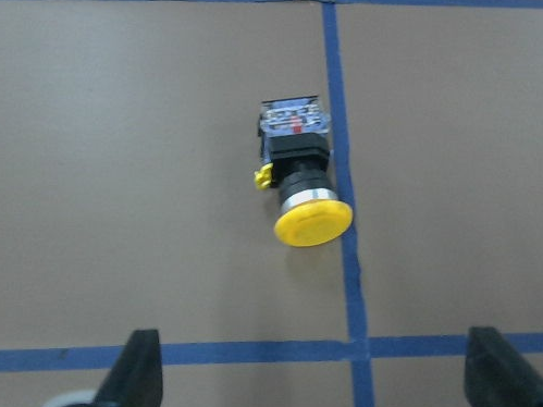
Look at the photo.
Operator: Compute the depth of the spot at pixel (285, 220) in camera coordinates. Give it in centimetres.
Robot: 24.1 centimetres
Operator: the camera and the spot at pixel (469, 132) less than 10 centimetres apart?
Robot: No
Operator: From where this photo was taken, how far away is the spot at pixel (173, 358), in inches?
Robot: 9.3 inches
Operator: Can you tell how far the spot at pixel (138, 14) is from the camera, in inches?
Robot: 13.3 inches
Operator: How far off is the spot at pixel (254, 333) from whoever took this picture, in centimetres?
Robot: 24.3 centimetres
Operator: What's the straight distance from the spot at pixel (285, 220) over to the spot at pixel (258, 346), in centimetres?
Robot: 6.1 centimetres
